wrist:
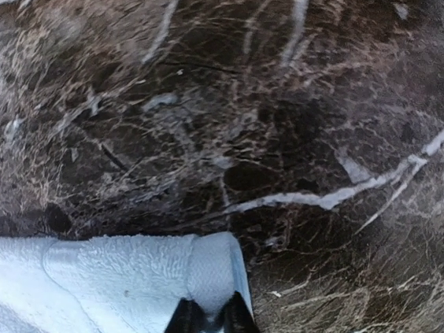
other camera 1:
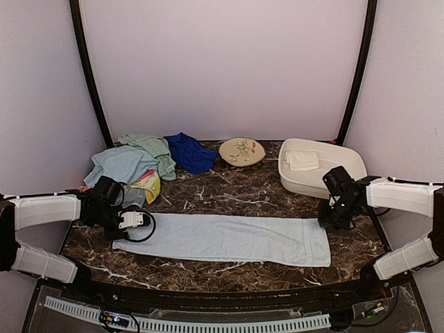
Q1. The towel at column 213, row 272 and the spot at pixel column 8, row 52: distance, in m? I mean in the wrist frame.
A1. 0.152 metres

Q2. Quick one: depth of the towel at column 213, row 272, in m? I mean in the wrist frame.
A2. 0.082 metres

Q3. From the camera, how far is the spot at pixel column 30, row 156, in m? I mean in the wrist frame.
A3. 0.115 metres

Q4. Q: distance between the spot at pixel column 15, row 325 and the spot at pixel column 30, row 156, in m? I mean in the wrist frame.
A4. 0.119 metres

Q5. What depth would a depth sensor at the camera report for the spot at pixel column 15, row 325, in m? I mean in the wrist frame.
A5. 0.121 metres

